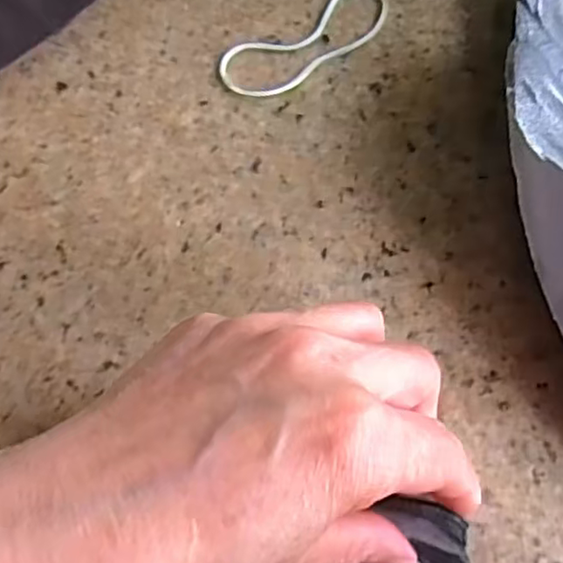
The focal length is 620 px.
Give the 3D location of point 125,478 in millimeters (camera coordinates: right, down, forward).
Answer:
(-30, 38, 118)

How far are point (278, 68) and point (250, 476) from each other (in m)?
0.154

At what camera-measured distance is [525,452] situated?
0.197 m

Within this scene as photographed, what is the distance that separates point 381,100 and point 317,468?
0.476 feet

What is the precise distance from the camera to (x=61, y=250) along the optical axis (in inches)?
8.19

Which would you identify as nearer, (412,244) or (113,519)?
(113,519)

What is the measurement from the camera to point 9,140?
21.6cm

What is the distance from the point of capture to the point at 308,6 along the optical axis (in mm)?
229

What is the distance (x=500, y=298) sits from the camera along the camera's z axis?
207mm

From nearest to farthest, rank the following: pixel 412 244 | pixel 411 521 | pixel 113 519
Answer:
1. pixel 113 519
2. pixel 411 521
3. pixel 412 244

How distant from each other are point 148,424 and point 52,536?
2.7 centimetres

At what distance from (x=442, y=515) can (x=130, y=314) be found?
0.116 m

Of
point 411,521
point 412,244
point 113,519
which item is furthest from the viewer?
point 412,244

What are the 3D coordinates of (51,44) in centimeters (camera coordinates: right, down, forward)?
(-8.3, -8.5, 22.4)

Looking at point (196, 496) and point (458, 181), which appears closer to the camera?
point (196, 496)

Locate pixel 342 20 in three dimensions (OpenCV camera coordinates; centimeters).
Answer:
(2.2, -9.4, 22.7)

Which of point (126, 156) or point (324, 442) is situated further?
point (126, 156)

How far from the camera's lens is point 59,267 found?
20.7cm

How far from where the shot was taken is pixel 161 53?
0.734ft

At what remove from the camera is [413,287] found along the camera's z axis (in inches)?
8.16

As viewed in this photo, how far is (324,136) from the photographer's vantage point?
218 millimetres

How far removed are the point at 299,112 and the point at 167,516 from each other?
15.0cm

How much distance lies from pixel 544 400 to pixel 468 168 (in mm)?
81
